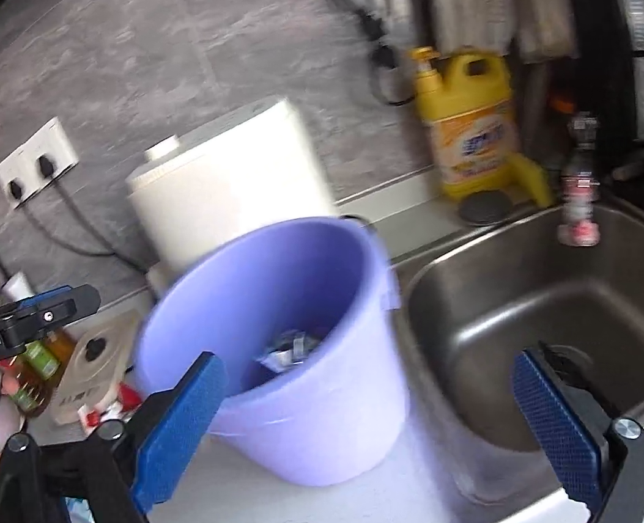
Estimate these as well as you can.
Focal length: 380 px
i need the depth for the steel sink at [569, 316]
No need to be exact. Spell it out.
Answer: Forty-eight centimetres
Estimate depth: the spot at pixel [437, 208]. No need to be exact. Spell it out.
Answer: Fifty-six centimetres
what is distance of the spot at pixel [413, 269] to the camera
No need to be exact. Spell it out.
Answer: Forty-eight centimetres
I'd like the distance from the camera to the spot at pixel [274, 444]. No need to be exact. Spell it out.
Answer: Twenty-two centimetres
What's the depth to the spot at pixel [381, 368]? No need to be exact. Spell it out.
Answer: Twenty-four centimetres
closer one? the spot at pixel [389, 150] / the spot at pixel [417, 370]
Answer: The spot at pixel [417, 370]
